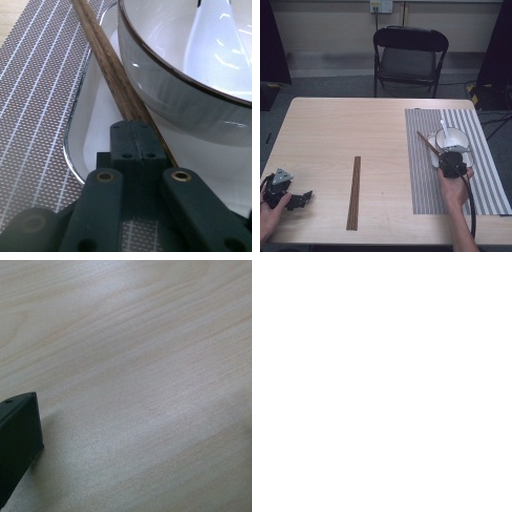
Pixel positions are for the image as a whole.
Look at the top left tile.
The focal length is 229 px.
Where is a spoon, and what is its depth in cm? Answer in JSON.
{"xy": [217, 47], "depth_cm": 12.6}
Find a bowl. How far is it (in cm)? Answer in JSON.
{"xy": [202, 100], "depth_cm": 7.5}
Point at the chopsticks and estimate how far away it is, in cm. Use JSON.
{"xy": [106, 58], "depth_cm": 14.3}
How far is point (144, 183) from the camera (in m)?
0.077
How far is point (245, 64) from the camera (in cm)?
12.5
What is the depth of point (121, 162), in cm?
7.6
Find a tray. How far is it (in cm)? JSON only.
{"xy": [97, 130], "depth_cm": 13.5}
